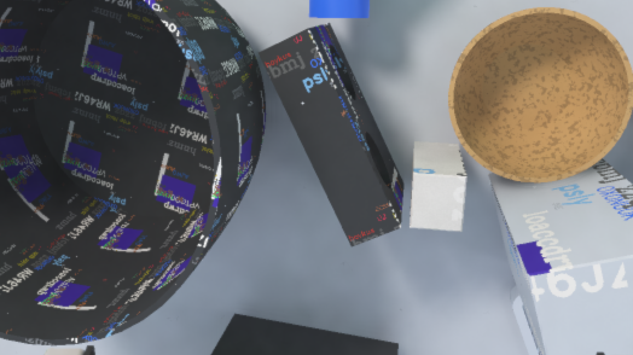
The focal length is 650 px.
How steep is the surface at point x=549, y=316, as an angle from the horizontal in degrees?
0°
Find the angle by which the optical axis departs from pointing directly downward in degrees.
18°
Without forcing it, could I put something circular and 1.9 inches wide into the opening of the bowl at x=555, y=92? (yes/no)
yes
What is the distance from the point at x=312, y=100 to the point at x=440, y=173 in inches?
2.7 inches
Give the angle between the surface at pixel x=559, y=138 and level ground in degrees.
55°
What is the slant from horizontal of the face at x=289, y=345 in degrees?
90°
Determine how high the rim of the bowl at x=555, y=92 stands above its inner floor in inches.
1.4 inches
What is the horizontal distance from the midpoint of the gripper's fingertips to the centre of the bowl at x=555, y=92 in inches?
2.9 inches
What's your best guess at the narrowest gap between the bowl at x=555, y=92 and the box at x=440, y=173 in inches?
0.2 inches
